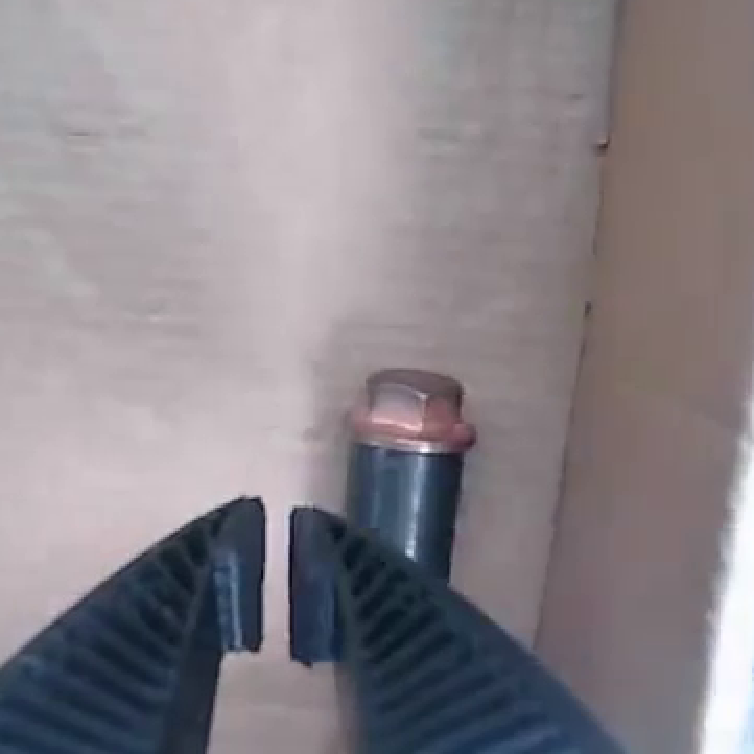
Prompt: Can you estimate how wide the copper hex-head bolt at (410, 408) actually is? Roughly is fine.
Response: It's about 0.02 metres across.

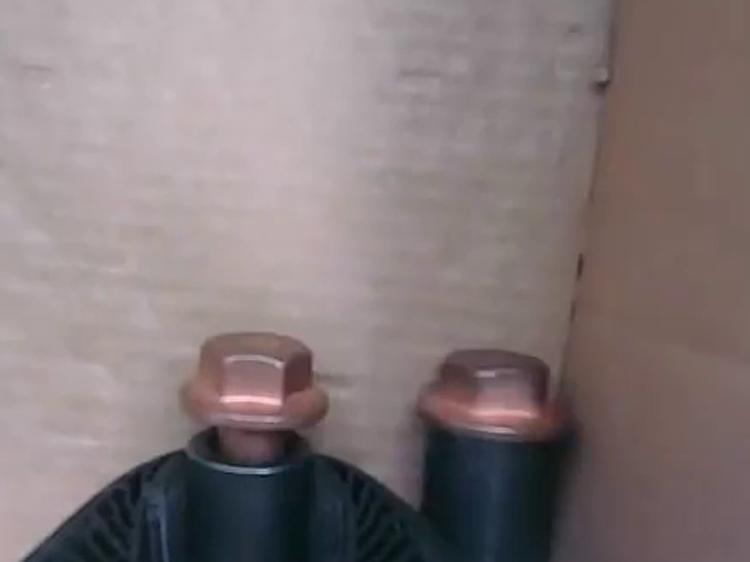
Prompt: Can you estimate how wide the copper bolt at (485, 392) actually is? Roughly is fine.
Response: It's about 0.02 metres across.

